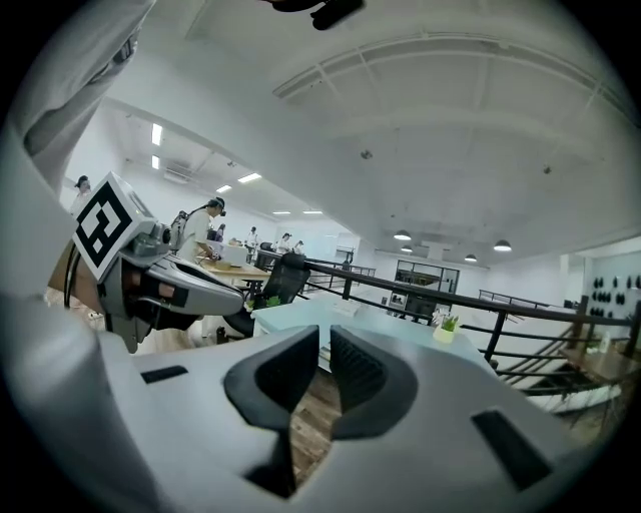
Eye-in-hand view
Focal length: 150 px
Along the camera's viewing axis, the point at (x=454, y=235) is 479.9 centimetres out.
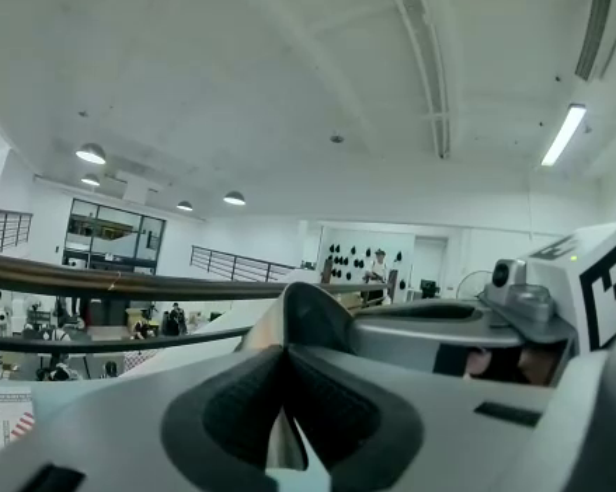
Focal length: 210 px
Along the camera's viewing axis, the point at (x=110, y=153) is 346.1 centimetres out.
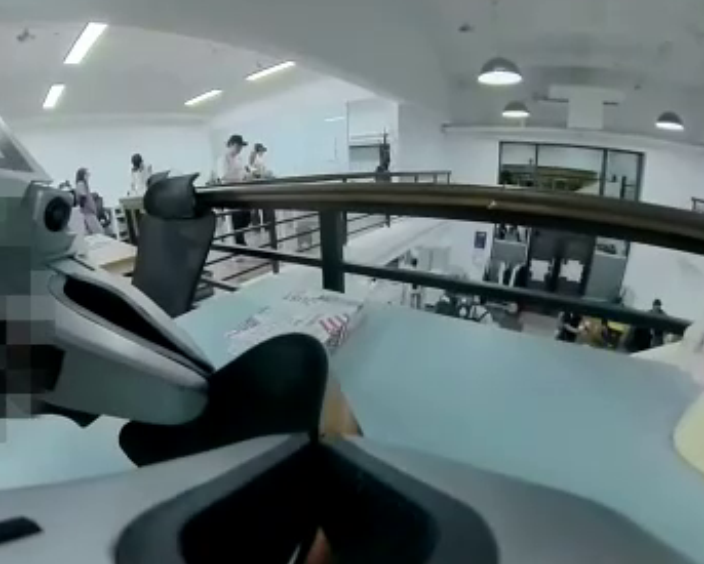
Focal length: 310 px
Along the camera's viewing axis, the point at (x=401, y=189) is 71.2 centimetres out.
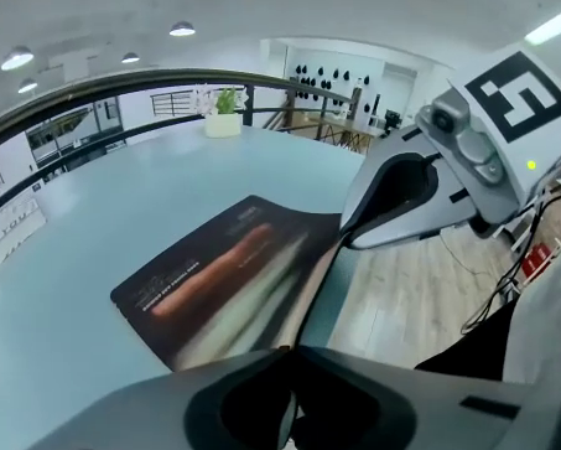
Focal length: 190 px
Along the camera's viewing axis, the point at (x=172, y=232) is 21.2 centimetres out.
